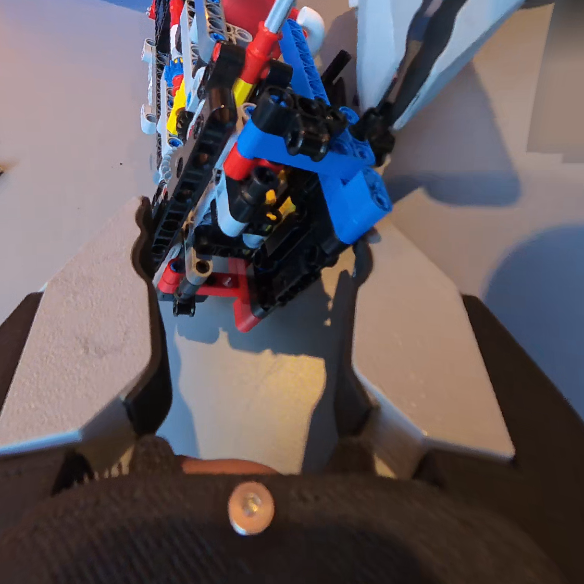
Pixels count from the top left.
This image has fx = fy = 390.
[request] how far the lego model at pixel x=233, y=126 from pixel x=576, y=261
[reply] 176 millimetres
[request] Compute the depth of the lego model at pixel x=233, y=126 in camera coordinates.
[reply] 95 millimetres
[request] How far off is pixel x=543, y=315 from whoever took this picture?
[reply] 182 millimetres
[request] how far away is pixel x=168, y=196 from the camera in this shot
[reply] 111 millimetres
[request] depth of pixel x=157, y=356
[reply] 75 millimetres
